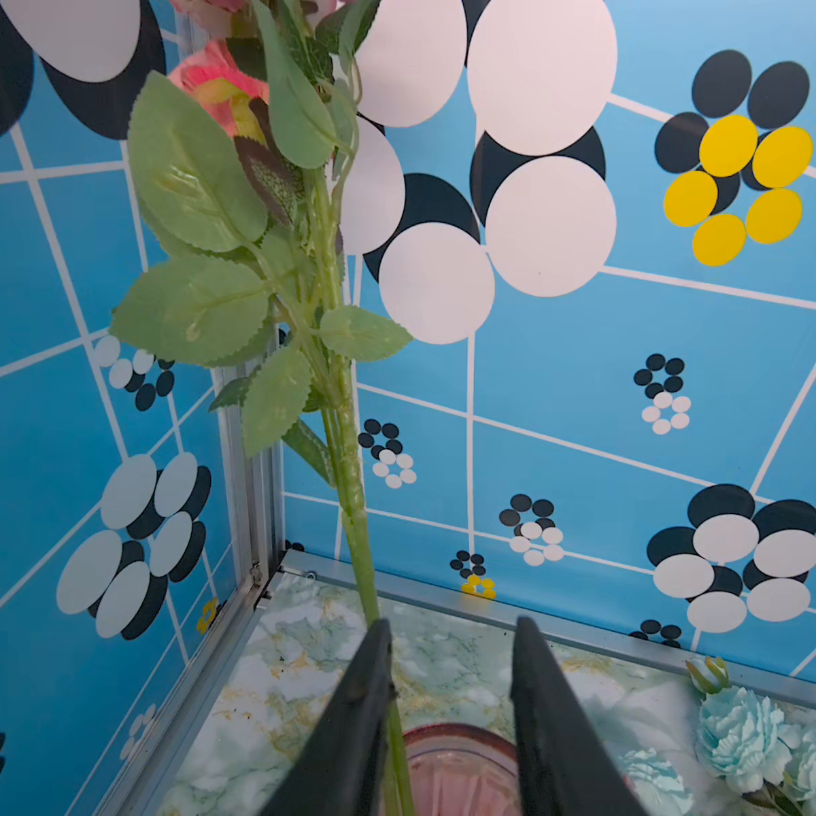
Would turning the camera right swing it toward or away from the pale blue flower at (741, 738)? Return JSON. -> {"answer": "toward"}
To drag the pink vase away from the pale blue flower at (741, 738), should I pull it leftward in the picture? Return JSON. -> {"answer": "yes"}
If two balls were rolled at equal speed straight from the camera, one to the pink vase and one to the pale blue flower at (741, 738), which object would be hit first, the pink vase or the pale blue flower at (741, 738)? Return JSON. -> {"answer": "the pink vase"}
